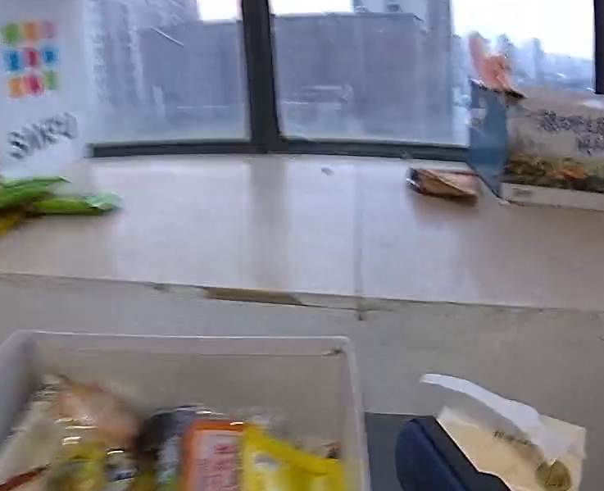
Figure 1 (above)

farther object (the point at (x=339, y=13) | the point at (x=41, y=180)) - the point at (x=339, y=13)
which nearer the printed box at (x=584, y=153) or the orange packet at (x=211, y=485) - the orange packet
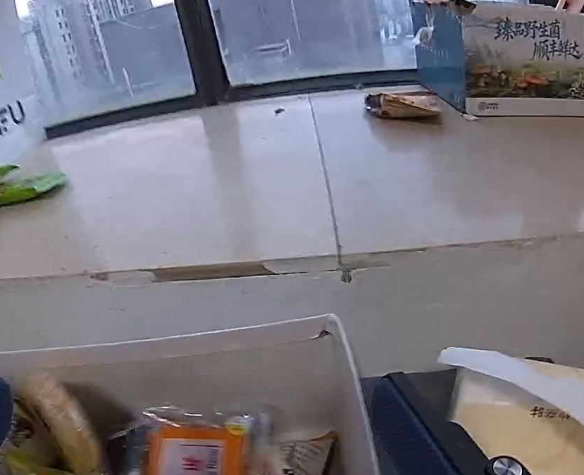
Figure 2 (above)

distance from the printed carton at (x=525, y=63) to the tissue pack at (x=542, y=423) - 19.3 inches
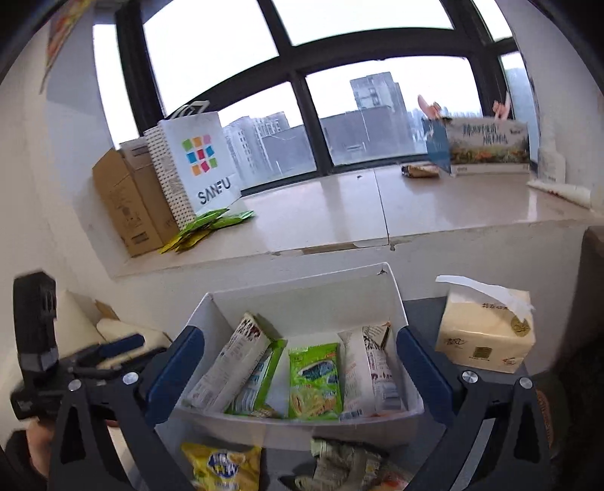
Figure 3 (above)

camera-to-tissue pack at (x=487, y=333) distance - 7.5 inches
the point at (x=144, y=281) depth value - 22.7 inches
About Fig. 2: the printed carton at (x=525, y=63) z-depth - 20.0 inches
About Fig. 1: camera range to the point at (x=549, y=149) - 26.1 inches
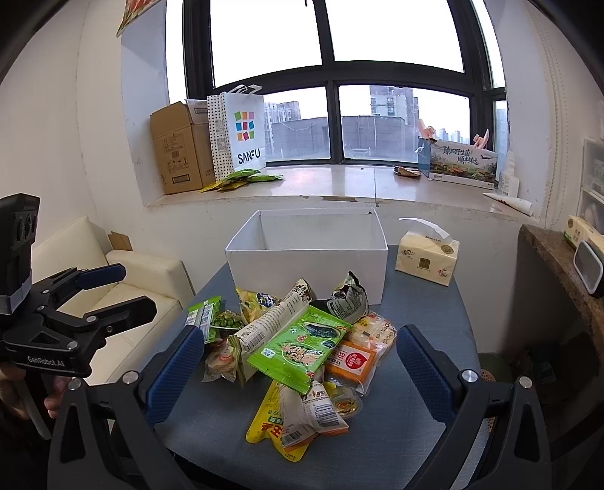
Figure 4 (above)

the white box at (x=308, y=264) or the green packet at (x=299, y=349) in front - the green packet
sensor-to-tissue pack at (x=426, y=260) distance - 17.1 inches
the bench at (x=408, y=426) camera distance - 8.6 inches
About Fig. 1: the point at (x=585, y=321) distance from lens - 17.0 inches
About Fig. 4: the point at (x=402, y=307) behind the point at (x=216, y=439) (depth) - 7.0 inches
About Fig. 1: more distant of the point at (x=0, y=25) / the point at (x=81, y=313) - the point at (x=0, y=25)
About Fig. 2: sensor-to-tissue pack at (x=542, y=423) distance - 8.3 inches
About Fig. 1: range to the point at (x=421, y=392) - 18.8 inches
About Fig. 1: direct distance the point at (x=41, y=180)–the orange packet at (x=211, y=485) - 22.0 inches
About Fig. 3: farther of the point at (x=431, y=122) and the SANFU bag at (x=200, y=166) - the SANFU bag at (x=200, y=166)
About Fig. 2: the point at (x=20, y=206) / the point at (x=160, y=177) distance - 7.7 inches
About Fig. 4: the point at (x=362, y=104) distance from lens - 34.7 inches
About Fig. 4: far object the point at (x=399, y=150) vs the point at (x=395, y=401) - the point at (x=399, y=150)
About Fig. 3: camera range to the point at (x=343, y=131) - 29.7 inches
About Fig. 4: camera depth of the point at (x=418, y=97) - 30.2 inches
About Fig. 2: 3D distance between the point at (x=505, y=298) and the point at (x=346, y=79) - 22.7 inches
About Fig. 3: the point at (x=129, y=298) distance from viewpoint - 26.7 inches
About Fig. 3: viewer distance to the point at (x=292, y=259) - 15.5 inches
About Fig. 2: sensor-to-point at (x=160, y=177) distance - 19.2 inches
